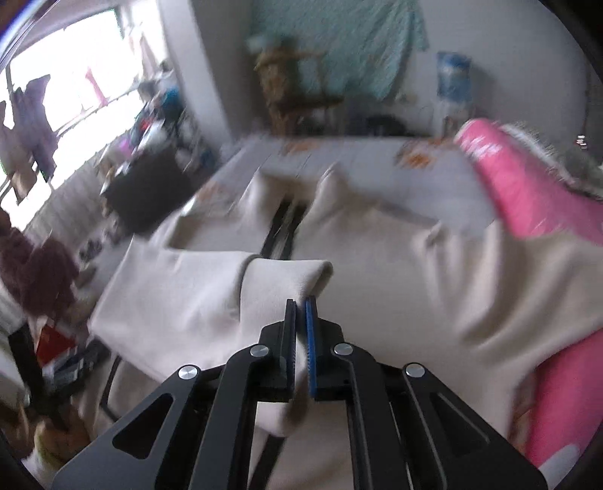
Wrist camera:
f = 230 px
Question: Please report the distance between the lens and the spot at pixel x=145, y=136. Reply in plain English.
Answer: The distance from the camera to the spot at pixel x=145, y=136 is 117.0 cm.

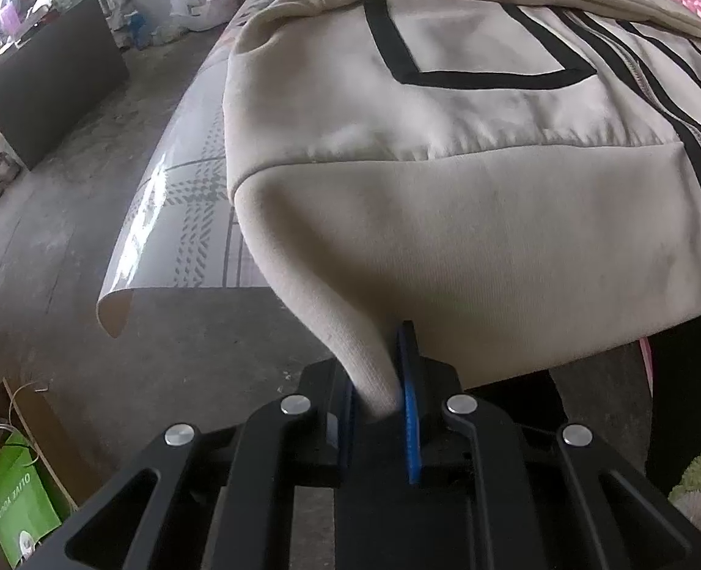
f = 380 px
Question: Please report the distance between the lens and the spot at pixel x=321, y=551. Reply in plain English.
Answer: The distance from the camera to the spot at pixel x=321, y=551 is 49.9 cm.

